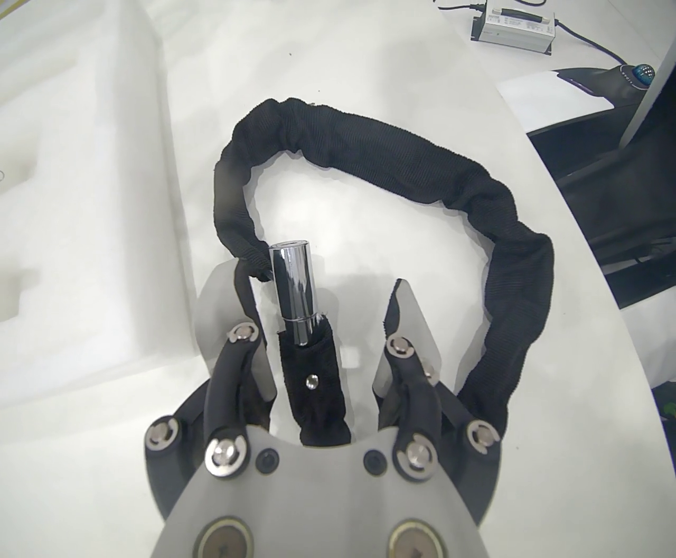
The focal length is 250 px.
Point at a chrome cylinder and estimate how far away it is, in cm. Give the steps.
Pixel: (292, 264)
Edge pixels: (288, 241), (304, 345)
Span in pixels = √((304 - 288)² + (345 - 241)²) = 105 px
True span ≈ 5.0 cm
Depth = focal length · true span / span in pixels = 250 · 5.0 / 105 = 11.9 cm
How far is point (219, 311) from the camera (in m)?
0.096
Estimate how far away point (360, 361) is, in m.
0.141
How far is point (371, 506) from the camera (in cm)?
5.1
